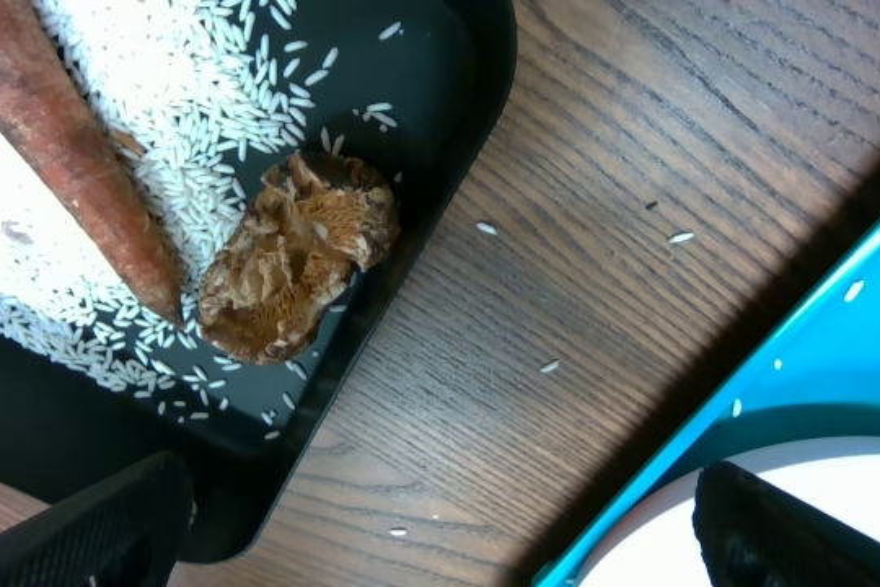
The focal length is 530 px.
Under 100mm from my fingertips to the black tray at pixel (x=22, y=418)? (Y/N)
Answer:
N.
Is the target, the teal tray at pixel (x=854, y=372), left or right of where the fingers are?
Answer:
Right.
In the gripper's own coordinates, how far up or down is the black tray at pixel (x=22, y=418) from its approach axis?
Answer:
Down by 41mm.
